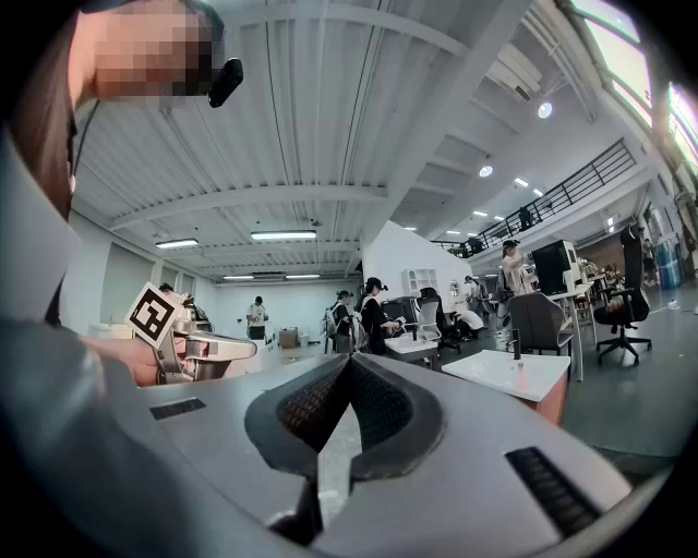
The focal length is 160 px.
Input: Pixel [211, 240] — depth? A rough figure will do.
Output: 322 cm
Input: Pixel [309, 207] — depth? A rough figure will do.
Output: 260 cm
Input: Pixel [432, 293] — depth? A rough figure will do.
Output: 249 cm
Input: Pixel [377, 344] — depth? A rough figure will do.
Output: 168 cm
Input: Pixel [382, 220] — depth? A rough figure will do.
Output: 276 cm
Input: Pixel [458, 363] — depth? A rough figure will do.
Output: 85 cm
